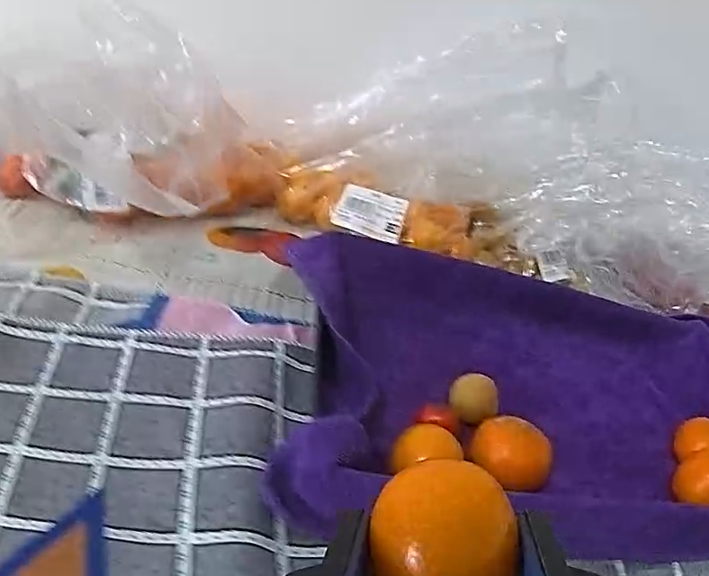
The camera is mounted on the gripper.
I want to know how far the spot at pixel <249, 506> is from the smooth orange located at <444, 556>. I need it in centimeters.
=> 13.9 cm
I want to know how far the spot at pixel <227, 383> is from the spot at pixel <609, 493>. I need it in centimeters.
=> 21.5 cm
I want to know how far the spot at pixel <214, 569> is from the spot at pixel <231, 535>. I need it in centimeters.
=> 1.6 cm
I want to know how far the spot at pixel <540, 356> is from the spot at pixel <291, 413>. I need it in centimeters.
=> 18.6 cm
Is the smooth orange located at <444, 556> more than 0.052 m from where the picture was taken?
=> yes
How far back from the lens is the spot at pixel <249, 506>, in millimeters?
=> 210 mm
